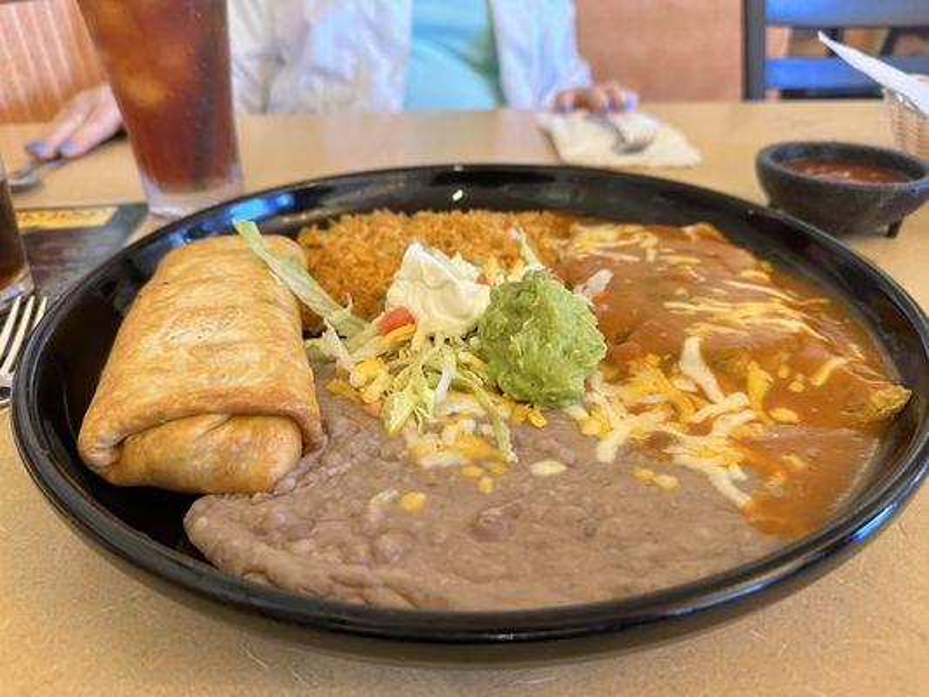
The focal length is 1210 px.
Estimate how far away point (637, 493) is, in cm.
39.1
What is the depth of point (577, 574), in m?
0.359
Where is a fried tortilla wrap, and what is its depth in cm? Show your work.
Location: (206, 378)
Edge pixels: (161, 487), (267, 237)
Span in pixels = sqrt((267 - 161)^2 + (487 - 237)^2) = 272 px
True span: about 9.2 cm
Distance from the camera = focal length * true span / span in pixels = 1210 * 9.2 / 272 = 40.9 cm
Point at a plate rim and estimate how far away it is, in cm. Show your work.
Location: (466, 622)
Edge pixels: (27, 469), (919, 483)
Span in pixels = sqrt((919 - 27)^2 + (483 - 469)^2) = 892 px
True span: about 24.6 cm
Distance from the camera = focal length * true span / span in pixels = 1210 * 24.6 / 892 = 33.4 cm
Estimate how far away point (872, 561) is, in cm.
39.6
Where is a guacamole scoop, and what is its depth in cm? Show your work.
Location: (539, 340)
Edge pixels: (511, 283), (569, 403)
Span in pixels = sqrt((569 - 511)^2 + (403 - 283)^2) = 133 px
True span: about 4.9 cm
Distance from the camera = focal length * true span / span in pixels = 1210 * 4.9 / 133 = 44.6 cm
